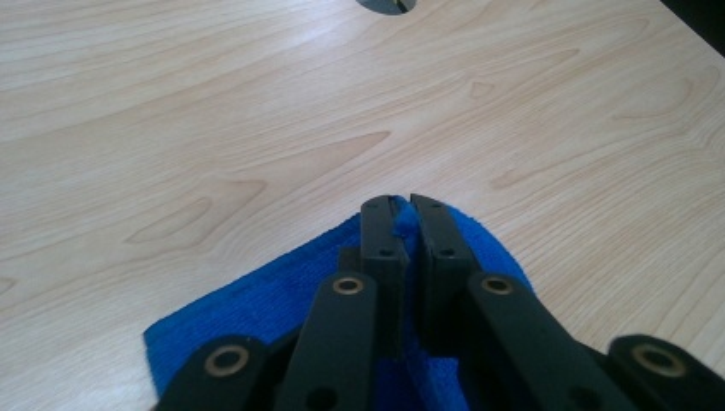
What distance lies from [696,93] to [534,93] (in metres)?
0.14

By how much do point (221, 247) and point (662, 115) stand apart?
0.981ft

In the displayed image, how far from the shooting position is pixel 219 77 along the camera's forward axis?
19.5 centimetres

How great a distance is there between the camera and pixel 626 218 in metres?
0.21

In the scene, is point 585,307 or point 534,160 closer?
point 585,307

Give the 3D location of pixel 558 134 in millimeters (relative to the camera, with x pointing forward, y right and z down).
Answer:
(228, 121, -44)

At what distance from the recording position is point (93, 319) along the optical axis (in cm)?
13.7

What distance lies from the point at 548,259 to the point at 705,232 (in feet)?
0.37

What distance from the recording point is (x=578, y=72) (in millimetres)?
259

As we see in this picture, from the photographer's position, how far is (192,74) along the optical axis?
0.631 feet

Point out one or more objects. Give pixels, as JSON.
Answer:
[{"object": "blue towel", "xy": [257, 312]}]

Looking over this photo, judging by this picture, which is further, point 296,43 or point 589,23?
point 589,23

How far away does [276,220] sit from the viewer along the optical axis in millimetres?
168

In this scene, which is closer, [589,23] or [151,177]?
[151,177]

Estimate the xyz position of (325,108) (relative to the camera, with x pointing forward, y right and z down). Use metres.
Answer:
(0.200, -0.020, -0.052)

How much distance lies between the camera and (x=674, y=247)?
209 mm

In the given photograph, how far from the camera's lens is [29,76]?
0.17 metres

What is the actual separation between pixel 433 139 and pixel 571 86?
12.1cm
